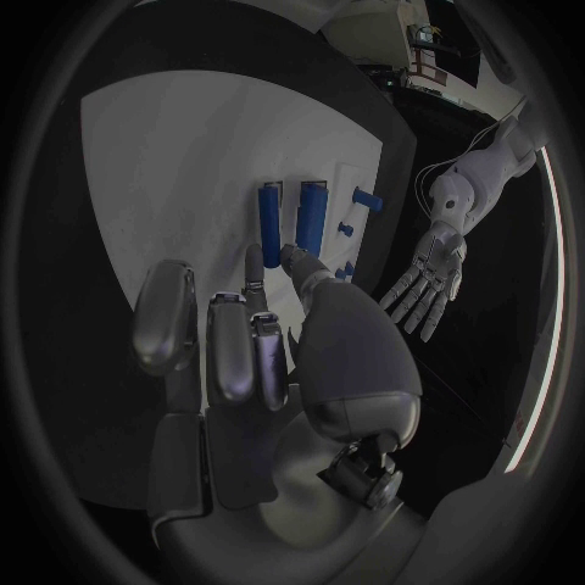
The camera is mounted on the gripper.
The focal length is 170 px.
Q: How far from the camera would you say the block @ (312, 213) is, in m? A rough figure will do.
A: 0.15 meters.
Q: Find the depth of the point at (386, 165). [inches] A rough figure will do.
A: 12 inches.
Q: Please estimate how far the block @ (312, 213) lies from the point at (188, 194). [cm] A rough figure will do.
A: 11 centimeters.
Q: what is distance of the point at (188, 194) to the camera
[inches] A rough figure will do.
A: 4 inches.
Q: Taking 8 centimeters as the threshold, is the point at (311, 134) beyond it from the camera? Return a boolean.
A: True
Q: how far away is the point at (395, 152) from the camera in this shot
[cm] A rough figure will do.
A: 32 centimeters.
